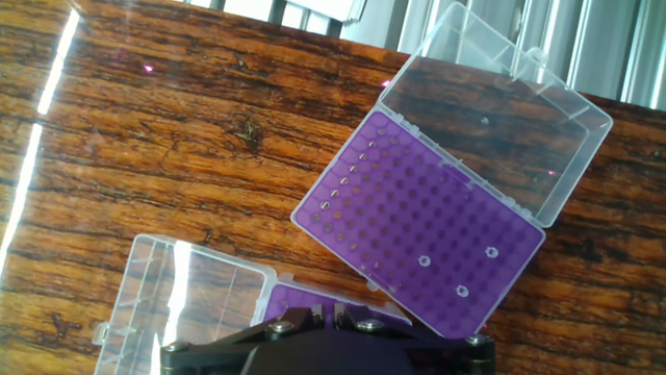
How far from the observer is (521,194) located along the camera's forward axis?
0.311 meters

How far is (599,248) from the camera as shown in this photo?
1.023 ft

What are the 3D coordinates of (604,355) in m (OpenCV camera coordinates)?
(0.175, 0.113, 0.309)

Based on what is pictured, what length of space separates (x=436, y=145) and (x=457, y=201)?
0.035 m

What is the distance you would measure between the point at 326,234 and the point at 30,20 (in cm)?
24.2

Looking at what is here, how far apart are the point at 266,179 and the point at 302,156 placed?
0.091ft

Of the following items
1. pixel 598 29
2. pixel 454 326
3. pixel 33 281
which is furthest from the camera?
pixel 598 29

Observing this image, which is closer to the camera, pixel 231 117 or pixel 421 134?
pixel 421 134

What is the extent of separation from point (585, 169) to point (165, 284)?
285 millimetres

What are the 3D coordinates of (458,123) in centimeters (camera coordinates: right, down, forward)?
(8.1, -4.0, 31.3)

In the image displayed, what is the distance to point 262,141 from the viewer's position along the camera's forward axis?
310mm

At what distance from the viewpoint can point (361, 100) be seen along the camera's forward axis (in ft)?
1.029

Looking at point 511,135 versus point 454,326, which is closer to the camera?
point 454,326

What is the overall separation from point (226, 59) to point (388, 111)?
118mm

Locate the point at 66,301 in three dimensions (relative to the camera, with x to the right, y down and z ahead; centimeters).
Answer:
(-17.2, 7.5, 30.1)

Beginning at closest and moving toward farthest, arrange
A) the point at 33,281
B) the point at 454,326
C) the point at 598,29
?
the point at 454,326, the point at 33,281, the point at 598,29

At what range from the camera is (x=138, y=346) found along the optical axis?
300 mm

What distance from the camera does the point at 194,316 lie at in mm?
302

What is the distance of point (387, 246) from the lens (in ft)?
0.868

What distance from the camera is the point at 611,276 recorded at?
31.1 cm

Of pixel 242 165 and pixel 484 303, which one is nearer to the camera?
pixel 484 303

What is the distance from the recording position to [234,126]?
31.0 cm

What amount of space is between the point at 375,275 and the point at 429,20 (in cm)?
17.6
